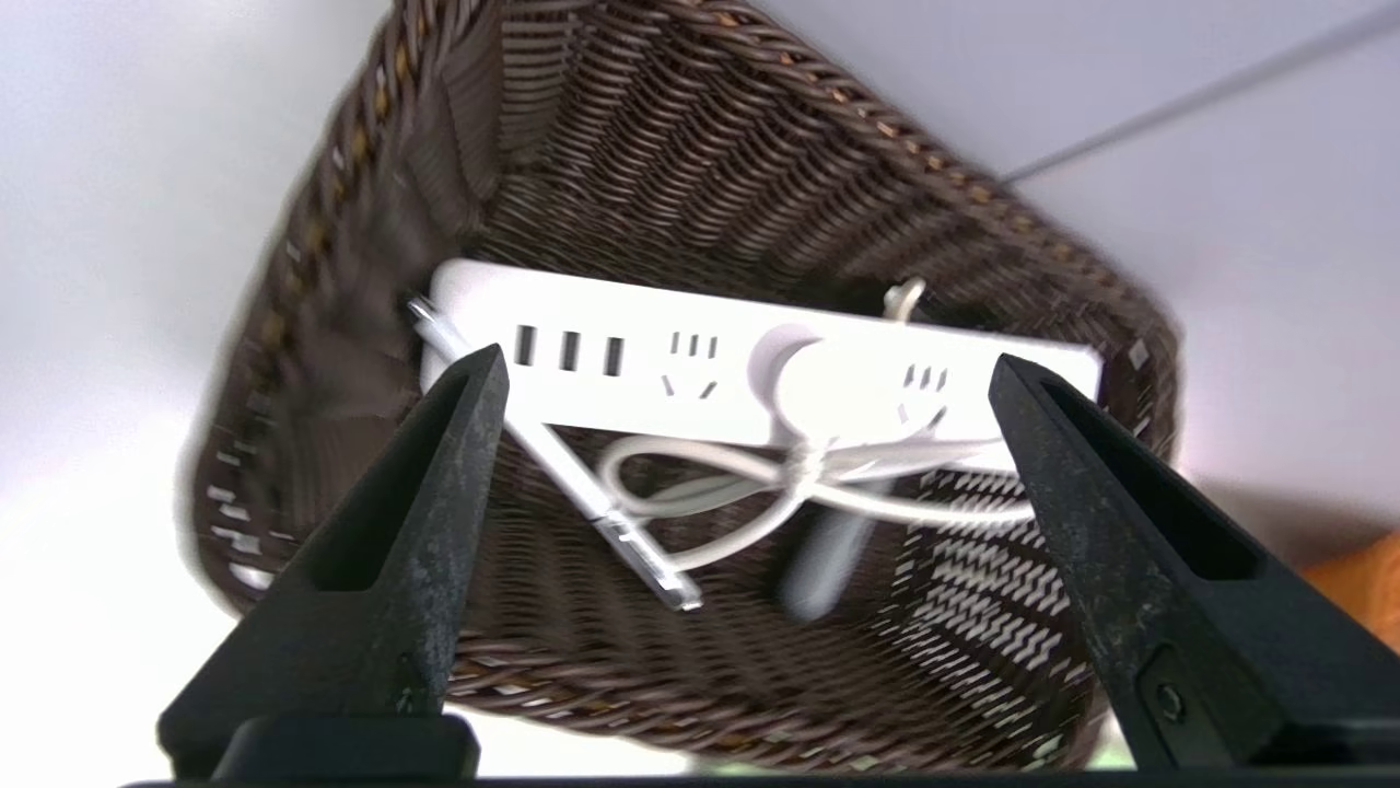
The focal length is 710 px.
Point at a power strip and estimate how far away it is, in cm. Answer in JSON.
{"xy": [639, 359], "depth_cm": 23.2}
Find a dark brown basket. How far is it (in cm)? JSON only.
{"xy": [625, 140], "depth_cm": 25.8}
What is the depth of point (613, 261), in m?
0.289
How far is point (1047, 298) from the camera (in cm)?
27.0
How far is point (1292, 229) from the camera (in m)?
0.215
